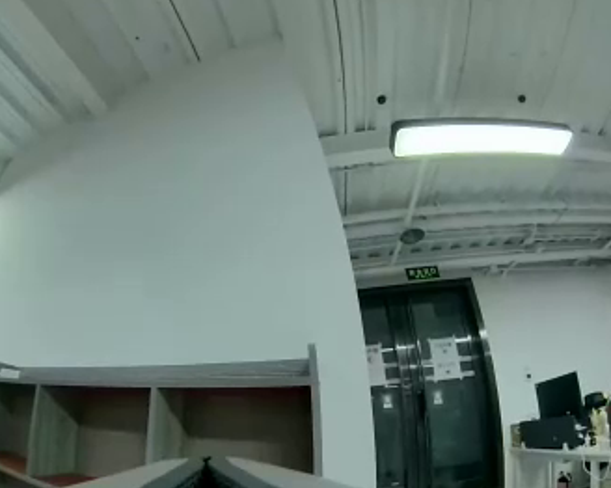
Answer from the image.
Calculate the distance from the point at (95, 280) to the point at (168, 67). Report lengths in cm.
About 134 cm apart.
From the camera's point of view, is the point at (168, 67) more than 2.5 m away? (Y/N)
N.
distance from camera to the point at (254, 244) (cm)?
Roughly 64 cm from the viewpoint.
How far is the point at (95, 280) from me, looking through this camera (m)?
It's about 0.63 m away.
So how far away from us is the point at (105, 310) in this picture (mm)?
Its depth is about 574 mm.
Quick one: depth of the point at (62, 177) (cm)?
Estimated at 99 cm.
